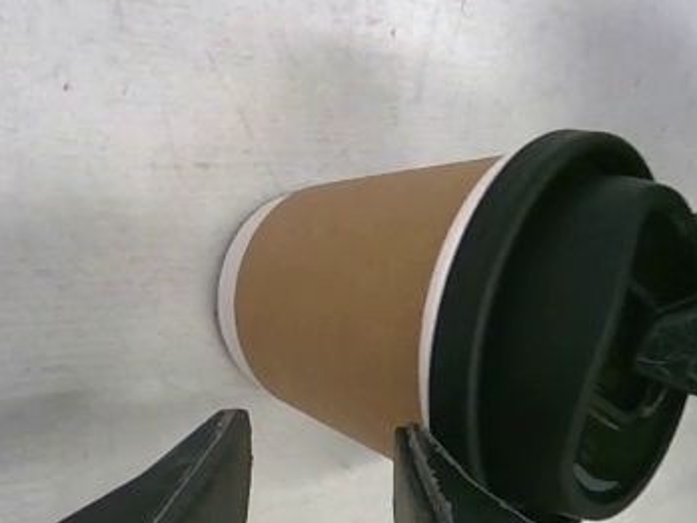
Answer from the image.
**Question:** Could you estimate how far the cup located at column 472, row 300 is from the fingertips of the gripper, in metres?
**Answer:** Approx. 0.039 metres

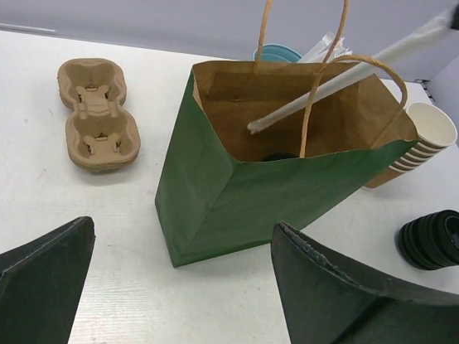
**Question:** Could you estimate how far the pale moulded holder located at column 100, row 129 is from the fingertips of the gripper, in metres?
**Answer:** Approx. 0.418 metres

